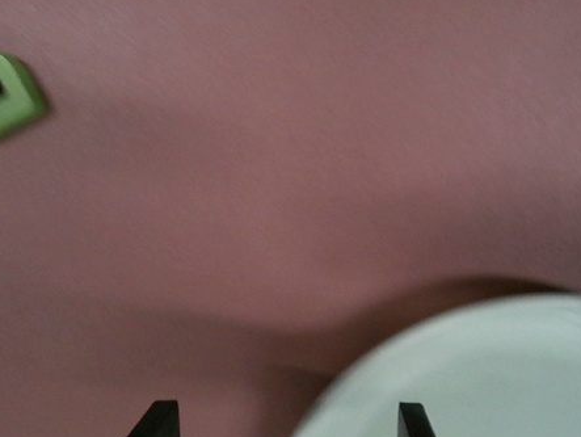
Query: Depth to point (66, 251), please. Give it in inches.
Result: 7.8
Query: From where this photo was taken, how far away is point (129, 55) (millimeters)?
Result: 185
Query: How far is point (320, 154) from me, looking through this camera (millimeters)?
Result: 186
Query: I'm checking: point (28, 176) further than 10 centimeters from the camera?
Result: yes
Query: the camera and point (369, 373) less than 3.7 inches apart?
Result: no
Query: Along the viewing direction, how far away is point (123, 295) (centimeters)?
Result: 20.0
